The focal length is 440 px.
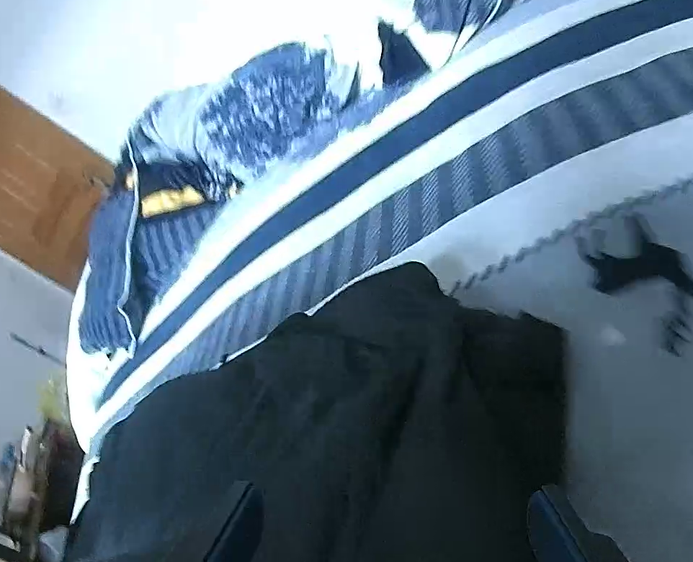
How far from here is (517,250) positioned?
293 millimetres

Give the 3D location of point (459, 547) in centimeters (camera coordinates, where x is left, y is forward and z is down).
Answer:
(-4.0, 13.5, 9.5)

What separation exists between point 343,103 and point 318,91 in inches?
2.10

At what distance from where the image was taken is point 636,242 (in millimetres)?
228

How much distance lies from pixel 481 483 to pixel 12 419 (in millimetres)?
2475

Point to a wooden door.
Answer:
(8, 172)

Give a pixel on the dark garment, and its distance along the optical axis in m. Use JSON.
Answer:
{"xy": [354, 438], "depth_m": 0.186}

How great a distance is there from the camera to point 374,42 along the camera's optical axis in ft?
2.20

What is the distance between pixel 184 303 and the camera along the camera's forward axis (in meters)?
0.81

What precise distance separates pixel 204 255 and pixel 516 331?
0.77 m

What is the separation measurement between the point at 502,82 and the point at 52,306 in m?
2.84

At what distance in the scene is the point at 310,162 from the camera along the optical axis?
72.7 centimetres

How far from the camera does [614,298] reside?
21.9 centimetres

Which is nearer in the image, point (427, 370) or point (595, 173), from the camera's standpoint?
point (427, 370)

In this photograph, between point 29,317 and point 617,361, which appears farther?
point 29,317

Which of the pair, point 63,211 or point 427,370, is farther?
point 63,211

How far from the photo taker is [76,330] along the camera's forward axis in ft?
3.79

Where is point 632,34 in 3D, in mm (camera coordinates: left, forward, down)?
(-291, 352, -290)

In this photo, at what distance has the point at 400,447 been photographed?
177mm
